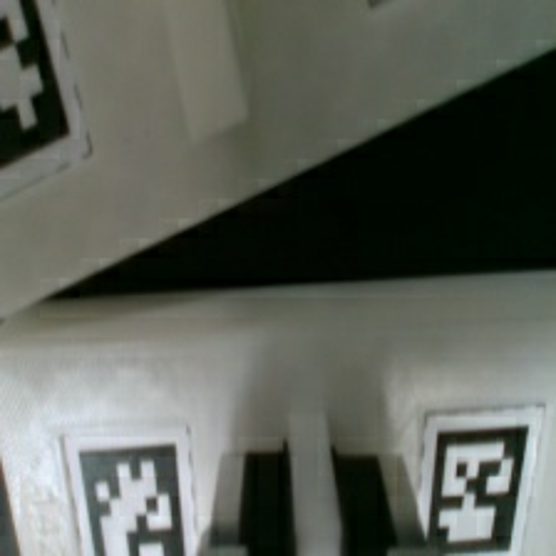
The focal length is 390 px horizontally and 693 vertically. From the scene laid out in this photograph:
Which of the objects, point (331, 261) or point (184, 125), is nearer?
point (184, 125)

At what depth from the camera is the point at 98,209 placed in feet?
0.231

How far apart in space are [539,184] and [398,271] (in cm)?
3.2

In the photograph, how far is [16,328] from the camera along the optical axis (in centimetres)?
7.2

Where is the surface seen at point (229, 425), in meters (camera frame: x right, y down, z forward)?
(-0.010, 0.016, 0.074)

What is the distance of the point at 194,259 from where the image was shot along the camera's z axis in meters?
0.087

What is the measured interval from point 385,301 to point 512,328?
2.3 cm

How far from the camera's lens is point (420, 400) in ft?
0.243

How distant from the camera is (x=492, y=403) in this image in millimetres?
75

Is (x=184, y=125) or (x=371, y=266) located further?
(x=371, y=266)

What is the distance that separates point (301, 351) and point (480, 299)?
0.109 feet

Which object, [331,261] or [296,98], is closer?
[296,98]

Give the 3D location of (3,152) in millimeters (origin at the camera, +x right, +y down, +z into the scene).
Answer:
(-48, -12, 67)

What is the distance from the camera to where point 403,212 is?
0.087 metres

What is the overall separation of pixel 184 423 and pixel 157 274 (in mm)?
23

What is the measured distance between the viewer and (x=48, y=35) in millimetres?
63

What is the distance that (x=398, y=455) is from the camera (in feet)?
0.249

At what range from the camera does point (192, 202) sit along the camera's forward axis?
0.231 ft

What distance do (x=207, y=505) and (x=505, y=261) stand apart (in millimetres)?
73

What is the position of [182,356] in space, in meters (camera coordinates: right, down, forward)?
(-0.018, 0.008, 0.071)
